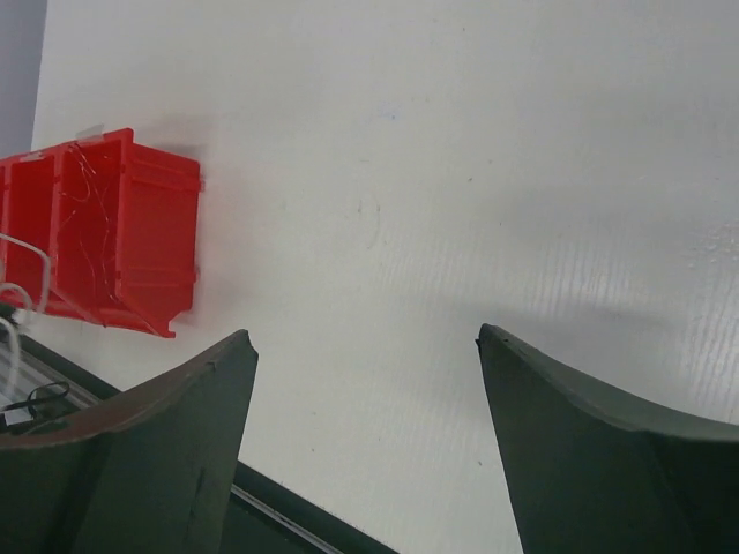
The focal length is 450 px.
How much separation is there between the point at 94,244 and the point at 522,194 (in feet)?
1.34

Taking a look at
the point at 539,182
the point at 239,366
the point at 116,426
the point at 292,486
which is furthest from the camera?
the point at 292,486

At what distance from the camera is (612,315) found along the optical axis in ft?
0.80

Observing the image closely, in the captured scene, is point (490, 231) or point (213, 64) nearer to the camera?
point (490, 231)

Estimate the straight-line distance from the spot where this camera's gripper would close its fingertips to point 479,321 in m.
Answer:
0.15

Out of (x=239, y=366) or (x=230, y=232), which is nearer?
(x=239, y=366)

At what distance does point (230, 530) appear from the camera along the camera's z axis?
39.7 cm

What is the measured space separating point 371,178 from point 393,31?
10.7 cm

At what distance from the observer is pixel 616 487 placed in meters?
0.07

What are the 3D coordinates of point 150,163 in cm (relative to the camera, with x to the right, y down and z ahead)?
(-19.0, -10.3, 38.6)

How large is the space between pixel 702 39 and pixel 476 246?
154mm

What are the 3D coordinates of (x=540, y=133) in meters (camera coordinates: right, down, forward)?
(0.101, -0.089, 0.266)

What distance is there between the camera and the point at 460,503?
286 millimetres

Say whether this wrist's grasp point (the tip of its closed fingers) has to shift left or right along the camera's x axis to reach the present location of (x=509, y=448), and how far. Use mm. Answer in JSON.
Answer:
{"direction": "right", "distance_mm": 39}

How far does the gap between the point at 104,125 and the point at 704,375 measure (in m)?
0.63

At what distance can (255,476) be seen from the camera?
388 millimetres

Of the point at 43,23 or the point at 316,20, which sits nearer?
the point at 316,20

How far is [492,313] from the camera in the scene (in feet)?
0.92

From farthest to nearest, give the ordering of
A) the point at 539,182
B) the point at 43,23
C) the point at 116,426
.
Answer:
1. the point at 43,23
2. the point at 539,182
3. the point at 116,426

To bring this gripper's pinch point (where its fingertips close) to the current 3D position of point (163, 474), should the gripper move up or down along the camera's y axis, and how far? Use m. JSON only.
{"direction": "down", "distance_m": 0.018}

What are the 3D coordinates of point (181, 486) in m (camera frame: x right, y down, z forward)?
(-0.038, 0.041, 0.091)

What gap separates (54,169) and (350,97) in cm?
34.0

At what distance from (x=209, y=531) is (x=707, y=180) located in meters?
0.26

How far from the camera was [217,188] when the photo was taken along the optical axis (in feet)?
1.39

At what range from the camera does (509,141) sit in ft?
0.91

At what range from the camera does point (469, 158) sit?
290 mm

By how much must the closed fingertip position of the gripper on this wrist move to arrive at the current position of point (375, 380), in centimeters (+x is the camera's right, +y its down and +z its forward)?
(0.5, 5.2, 17.4)
